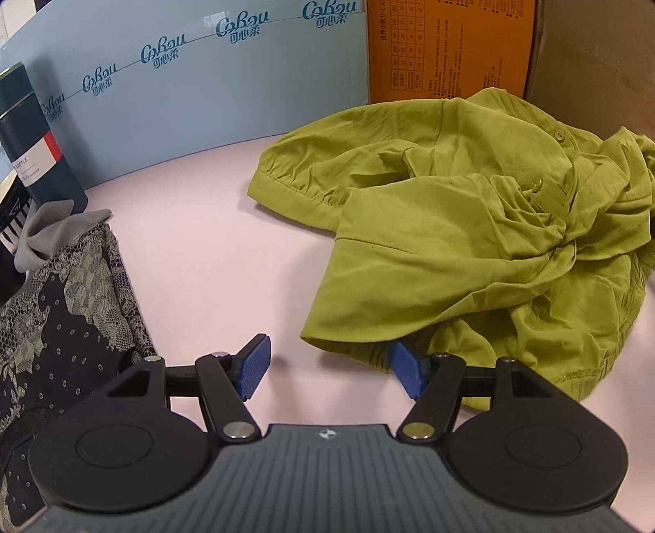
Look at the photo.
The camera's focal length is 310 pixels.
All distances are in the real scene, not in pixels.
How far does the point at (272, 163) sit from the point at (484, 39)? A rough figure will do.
Roughly 29 centimeters
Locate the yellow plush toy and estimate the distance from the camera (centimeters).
Yellow plush toy not found
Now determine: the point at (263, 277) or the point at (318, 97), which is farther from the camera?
The point at (318, 97)
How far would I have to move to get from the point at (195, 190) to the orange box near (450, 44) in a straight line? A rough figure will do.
Roughly 33 centimeters
